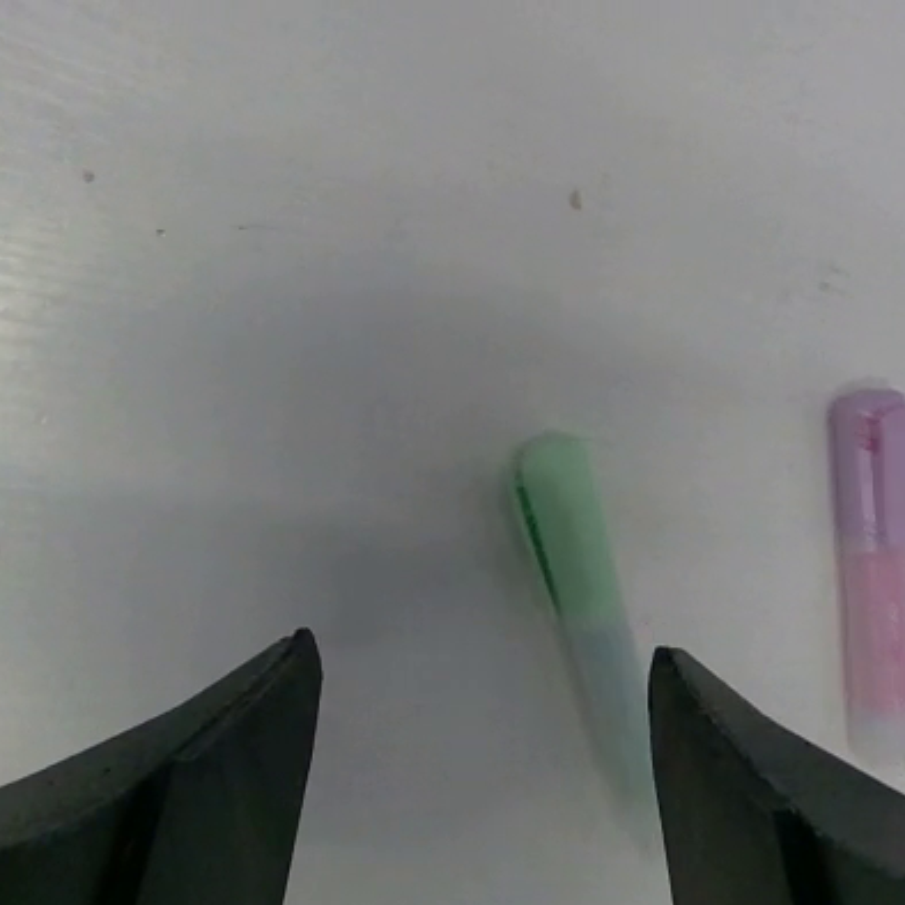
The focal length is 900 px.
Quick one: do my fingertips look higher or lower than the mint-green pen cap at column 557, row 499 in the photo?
The fingertips are lower in the photo.
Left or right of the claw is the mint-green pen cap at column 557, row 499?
Confirmed: right.
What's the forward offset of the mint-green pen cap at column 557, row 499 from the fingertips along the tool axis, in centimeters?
The mint-green pen cap at column 557, row 499 is 7.3cm ahead.
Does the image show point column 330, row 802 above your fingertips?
No.
